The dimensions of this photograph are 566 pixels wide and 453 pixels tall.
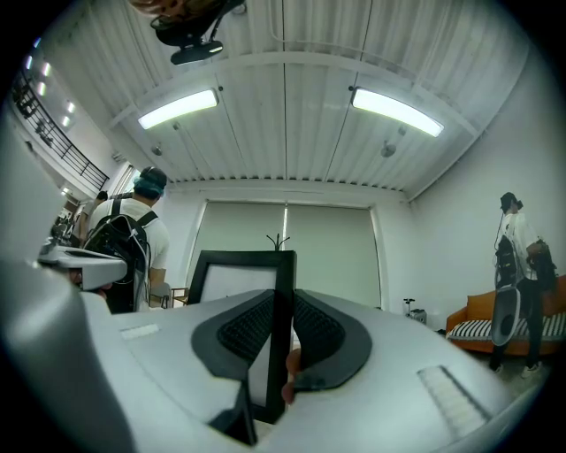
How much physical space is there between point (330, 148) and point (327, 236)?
1.459 metres

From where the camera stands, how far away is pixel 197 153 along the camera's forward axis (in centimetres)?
187.5

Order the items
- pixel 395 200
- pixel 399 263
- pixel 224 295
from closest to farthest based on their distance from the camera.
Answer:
1. pixel 224 295
2. pixel 399 263
3. pixel 395 200

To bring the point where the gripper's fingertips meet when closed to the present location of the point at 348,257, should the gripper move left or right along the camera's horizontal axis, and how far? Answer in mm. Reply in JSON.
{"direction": "right", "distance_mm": 1097}

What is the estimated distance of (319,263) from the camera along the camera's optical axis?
2140 millimetres

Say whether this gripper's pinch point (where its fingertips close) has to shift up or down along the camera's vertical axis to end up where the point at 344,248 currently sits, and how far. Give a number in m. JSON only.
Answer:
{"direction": "down", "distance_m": 0.382}

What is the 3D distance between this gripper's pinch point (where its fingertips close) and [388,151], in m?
1.918

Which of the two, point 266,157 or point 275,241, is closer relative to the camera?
point 266,157

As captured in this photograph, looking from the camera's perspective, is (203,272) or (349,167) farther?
(349,167)

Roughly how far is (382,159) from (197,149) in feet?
9.883

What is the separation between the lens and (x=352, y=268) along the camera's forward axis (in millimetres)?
2075

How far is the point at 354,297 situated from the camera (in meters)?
1.885

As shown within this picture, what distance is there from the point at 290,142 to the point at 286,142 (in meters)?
0.053

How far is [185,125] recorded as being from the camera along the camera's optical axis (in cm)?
135.1

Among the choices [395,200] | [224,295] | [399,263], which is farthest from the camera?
[395,200]

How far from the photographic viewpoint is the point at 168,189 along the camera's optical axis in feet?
8.439

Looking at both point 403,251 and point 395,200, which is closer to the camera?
point 403,251

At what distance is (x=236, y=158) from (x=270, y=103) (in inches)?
43.11

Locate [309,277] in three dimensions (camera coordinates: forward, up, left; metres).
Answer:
(2.057, -0.875, -0.400)

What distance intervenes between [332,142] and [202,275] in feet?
6.789

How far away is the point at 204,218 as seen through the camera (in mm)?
2550

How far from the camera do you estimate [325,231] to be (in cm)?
235.1

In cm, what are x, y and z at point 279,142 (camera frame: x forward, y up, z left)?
(172.0, 116.2, 9.0)

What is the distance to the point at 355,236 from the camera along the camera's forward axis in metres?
2.295

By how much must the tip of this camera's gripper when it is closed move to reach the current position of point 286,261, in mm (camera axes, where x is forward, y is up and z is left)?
(13, 18, -8)

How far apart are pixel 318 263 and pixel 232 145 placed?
7.637 feet

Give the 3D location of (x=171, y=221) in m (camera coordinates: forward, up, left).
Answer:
(2.323, 0.042, 2.432)
